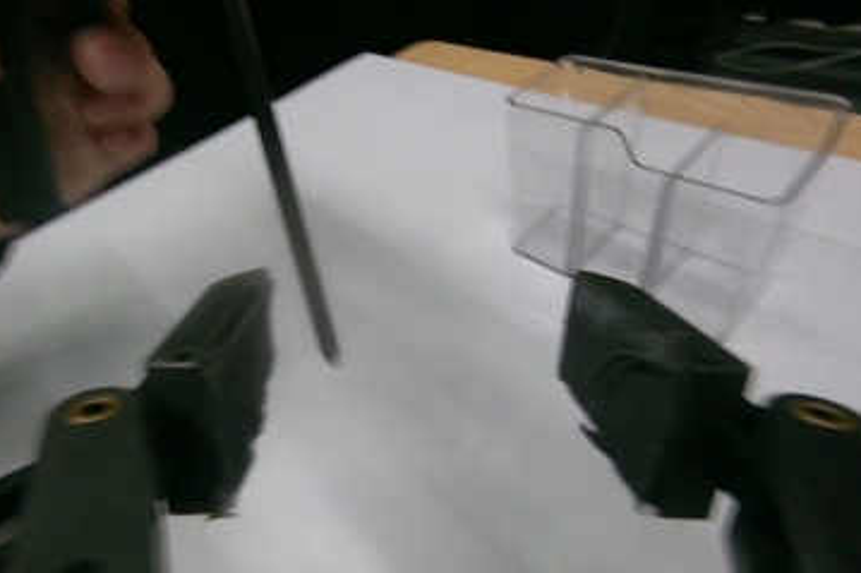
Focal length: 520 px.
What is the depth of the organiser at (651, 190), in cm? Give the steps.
Actual span ≈ 12.6 cm
Edge pixels: (510, 106), (784, 220)
Span in pixels = sqrt((784 - 510)^2 + (220 - 106)^2) = 297 px
Depth = focal length * actual span / span in pixels = 520 * 12.6 / 297 = 22.1 cm
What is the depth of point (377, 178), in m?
0.421
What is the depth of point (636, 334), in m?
0.076
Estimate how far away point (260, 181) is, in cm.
45.3
